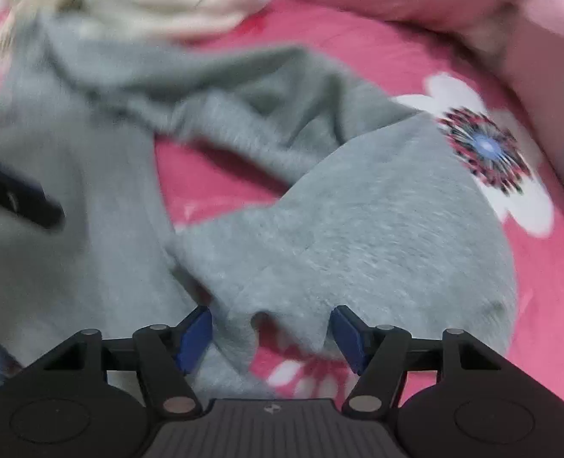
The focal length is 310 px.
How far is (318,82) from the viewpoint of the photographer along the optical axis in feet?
0.841

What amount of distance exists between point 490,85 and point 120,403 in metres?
0.528

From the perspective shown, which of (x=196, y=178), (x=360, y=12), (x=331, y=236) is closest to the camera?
(x=331, y=236)

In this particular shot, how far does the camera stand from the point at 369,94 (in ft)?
0.827

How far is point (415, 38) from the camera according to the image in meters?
0.406

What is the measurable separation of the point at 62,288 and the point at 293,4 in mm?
523

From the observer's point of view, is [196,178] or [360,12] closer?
[196,178]

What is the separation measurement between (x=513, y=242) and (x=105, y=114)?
0.403 meters

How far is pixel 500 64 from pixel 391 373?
0.506 m

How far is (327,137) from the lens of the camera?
0.849ft

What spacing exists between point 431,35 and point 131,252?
0.530 meters

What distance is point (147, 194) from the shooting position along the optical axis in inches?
8.65

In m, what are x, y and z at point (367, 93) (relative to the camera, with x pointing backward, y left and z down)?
(-0.252, -0.074, -0.116)

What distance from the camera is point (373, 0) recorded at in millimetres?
426

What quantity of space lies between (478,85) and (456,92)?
0.062 m

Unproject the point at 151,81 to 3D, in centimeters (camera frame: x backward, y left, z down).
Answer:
(-26.4, 12.3, -14.2)

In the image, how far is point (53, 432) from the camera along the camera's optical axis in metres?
0.039

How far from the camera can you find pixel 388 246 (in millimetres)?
159

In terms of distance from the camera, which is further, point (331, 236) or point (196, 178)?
point (196, 178)

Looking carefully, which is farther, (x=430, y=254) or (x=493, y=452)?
(x=430, y=254)

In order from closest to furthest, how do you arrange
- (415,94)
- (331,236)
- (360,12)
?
1. (331,236)
2. (415,94)
3. (360,12)

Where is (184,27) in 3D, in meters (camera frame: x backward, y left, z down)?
(-0.343, 0.125, -0.265)

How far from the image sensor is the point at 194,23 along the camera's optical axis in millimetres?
351
